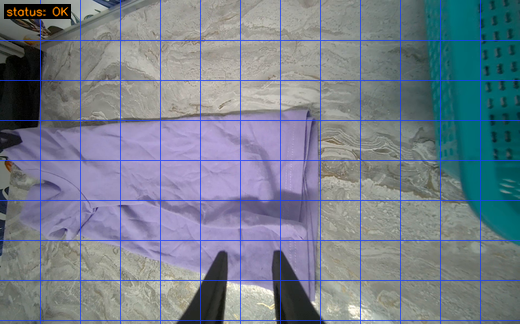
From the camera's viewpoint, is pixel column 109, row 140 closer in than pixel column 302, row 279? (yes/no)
no
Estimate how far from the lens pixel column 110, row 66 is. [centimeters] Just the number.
39.1
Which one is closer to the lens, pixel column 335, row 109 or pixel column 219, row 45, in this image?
pixel column 335, row 109
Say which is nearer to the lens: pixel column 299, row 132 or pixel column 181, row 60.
pixel column 299, row 132
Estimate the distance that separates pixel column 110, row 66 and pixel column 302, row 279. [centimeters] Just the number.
51.6
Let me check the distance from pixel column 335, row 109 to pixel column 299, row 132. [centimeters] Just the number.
4.9
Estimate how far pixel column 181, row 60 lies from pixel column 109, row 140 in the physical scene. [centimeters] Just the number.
20.5
